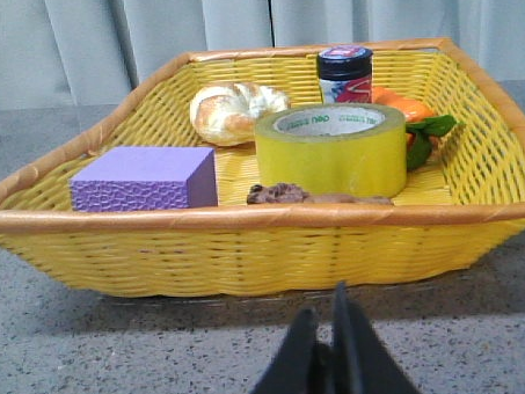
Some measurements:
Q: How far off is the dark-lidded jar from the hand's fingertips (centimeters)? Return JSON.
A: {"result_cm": 38.7}
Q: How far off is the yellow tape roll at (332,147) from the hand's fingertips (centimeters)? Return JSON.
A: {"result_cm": 25.8}
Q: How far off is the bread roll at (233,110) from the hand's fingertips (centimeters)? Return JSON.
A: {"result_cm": 40.5}
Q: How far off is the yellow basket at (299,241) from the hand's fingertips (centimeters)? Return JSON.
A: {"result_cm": 14.7}
